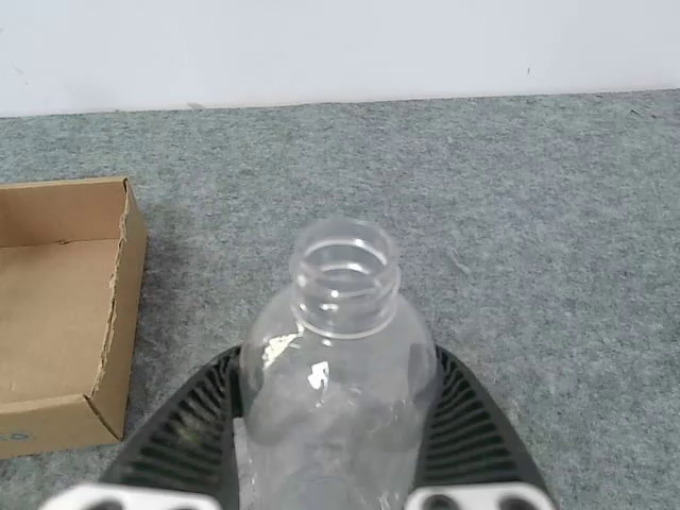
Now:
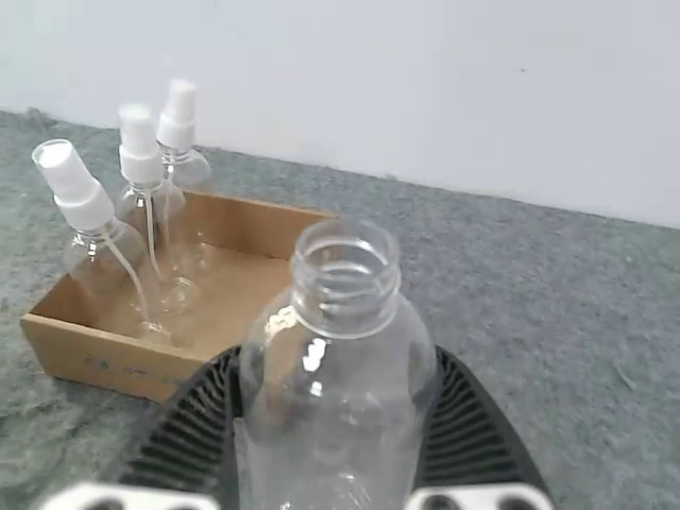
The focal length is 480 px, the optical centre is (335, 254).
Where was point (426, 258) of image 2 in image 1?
[250, 193]
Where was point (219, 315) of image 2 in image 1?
[17, 333]
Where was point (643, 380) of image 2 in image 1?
[476, 262]
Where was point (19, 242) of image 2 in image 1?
out of view
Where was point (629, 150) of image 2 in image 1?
[429, 22]
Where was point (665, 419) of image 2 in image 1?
[500, 294]
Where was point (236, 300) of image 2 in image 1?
[35, 308]
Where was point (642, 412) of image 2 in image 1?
[479, 294]
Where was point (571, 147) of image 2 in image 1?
[372, 31]
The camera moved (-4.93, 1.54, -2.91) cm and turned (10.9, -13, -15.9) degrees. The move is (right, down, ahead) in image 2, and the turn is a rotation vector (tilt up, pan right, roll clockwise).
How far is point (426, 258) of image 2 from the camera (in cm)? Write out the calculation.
Match in image 1: (250, 193)
Lens distortion: small
With the camera's turn undone = (250, 193) rotated by (-10.9, 13, 15.9) degrees = (366, 279)
Disparity in x = 366 − 426 = -60 px
Pixels from centre = 366 − 335 = 31 px
Depth = (focal length × move right − pixels from centre × move ahead) ÷ disparity = (480 × (-4.93) − 31 × (-2.91)) ÷ (-60) = (-2366.4 − (-90.21)) ÷ (-60) = -2276.19 ÷ (-60) = 37.9 cm
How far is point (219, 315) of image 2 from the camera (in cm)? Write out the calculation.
Match in image 1: (17, 333)
Lens distortion: small
With the camera's turn undone = (17, 333) rotated by (-10.9, 13, 15.9) degrees = (127, 345)
Disparity in x = 127 − 219 = -92 px
Pixels from centre = 127 − 335 = -208 px
Depth = (focal length × move right − pixels from centre × move ahead) ÷ disparity = (480 × (-4.93) − (-208) × (-2.91)) ÷ (-92) = (-2366.4 − 605.28) ÷ (-92) = -2971.68 ÷ (-92) = 32.3 cm
